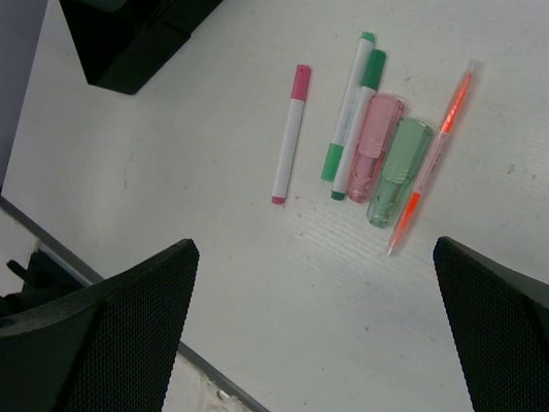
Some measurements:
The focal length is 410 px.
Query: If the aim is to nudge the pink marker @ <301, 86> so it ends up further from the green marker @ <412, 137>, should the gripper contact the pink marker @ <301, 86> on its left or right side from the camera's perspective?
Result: right
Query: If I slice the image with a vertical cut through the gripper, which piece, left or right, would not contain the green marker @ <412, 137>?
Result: left
